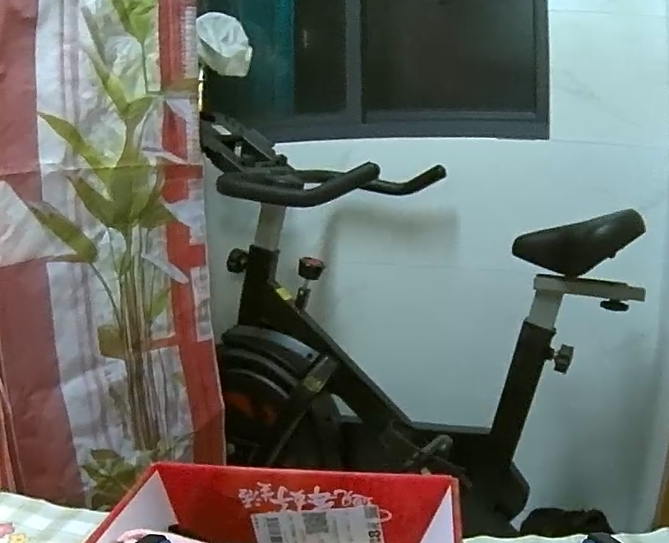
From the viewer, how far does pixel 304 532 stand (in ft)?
1.87

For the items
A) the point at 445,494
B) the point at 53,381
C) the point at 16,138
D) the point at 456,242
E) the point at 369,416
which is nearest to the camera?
the point at 445,494

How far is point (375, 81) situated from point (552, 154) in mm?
526

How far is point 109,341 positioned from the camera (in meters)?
0.99

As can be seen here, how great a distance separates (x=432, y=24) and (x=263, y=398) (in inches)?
40.32

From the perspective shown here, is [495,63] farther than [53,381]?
Yes

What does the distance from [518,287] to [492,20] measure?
2.237ft

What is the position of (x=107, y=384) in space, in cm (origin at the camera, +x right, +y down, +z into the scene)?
(-38.9, 17.8, 98.7)

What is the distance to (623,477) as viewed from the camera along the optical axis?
1292 millimetres

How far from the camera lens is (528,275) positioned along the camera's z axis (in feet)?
4.43

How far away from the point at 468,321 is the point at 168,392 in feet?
2.31

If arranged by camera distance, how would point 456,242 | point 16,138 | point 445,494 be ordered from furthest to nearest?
1. point 456,242
2. point 16,138
3. point 445,494

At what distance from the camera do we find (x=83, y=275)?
939mm

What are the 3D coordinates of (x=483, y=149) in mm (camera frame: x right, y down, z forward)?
(332, -287, 1359)

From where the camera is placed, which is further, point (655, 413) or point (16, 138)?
point (655, 413)

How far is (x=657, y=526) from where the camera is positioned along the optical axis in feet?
2.36

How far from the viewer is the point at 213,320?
1.38 m

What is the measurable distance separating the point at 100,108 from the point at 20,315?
14.11 inches

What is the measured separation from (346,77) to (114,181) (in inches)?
32.16

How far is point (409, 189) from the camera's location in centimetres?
135.3

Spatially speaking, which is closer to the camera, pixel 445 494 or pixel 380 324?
pixel 445 494

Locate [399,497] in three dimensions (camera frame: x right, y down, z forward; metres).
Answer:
(0.061, 0.212, 0.551)

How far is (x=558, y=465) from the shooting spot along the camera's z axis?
4.455 feet
